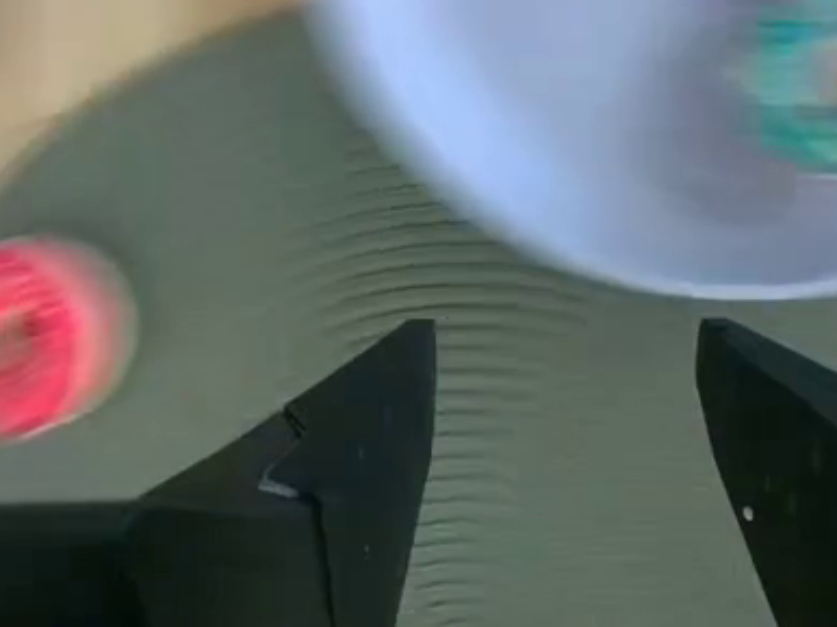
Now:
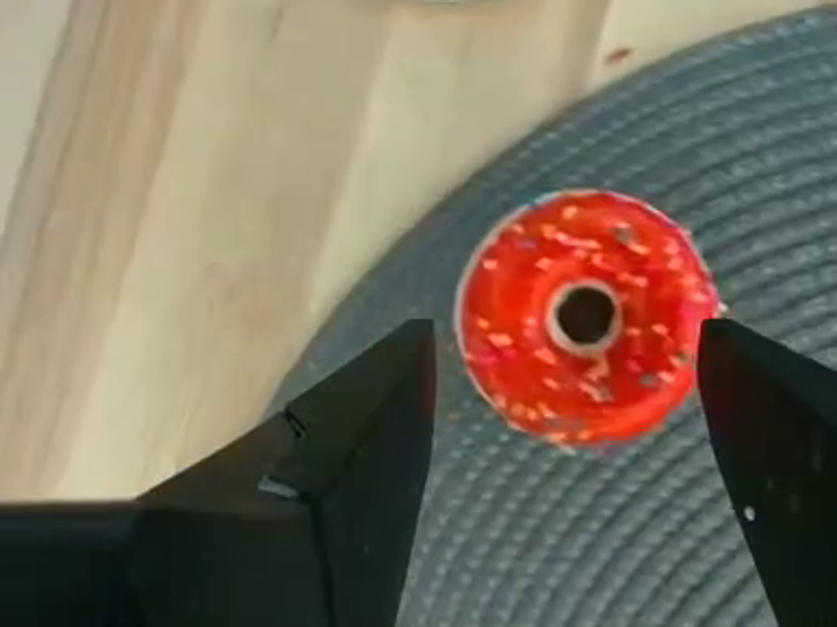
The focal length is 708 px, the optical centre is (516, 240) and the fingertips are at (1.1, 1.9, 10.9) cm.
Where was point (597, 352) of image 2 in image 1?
[12, 364]
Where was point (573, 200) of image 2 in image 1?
out of view
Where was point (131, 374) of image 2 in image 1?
out of view
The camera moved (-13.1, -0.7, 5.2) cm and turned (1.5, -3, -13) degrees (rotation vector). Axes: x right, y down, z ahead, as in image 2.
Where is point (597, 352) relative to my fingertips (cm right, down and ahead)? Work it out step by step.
Same point in image 1: (12, 364)
Lens distortion: small
Corrected for the turn = (12, 364) rotated by (-1.5, 3, 13) degrees = (48, 269)
Shift in x = 48 - 597 = -549 px
Pixels from centre = 48 - 516 = -468 px
Depth = (focal length × move right - pixels from centre × move ahead) / shift = (708 × (-13.1) - (-468) × 5.2) / (-549) = (-9274.8 - (-2433.6)) / (-549) = -6841.2 / (-549) = 12.5 cm
Right of the camera = (x - centre x) × depth / focal length = (597 - 516) × 12.5 / 708 = 1.4 cm
Down from the camera = (y - centre y) × depth / focal length = (352 - 240) × 12.5 / 708 = 2.0 cm
Offset = (right, down, depth) - fingertips = (1.4, 2.0, 12.5) - (1.1, 1.9, 10.9) = (0.3, 0.1, 1.6) cm
Between the fingers? maybe
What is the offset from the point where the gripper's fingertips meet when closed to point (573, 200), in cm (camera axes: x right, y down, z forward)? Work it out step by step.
Same point in image 1: out of view, so can't triangulate
Depth by eye ≈ 12.7 cm
Right of the camera = (x - centre x) × depth / focal length = (573 - 516) × 12.7 / 708 = 1.0 cm
Down from the camera = (y - centre y) × depth / focal length = (200 - 240) × 12.7 / 708 = -0.7 cm
Offset = (right, down, depth) - fingertips = (1.0, -0.7, 12.7) - (1.1, 1.9, 10.9) = (-0.1, -2.6, 1.8) cm
Between the fingers? no
